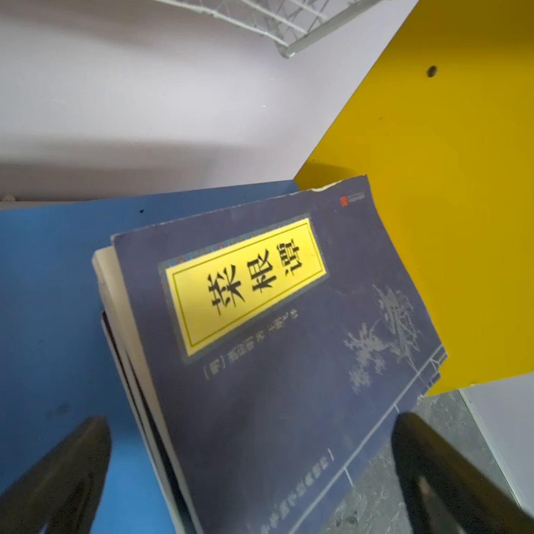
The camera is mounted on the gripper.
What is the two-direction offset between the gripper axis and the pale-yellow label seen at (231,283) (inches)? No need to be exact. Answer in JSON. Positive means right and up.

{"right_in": 0, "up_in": 1}

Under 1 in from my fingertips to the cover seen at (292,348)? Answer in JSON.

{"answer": false}

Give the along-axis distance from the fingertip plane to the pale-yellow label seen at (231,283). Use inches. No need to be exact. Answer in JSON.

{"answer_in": 2}

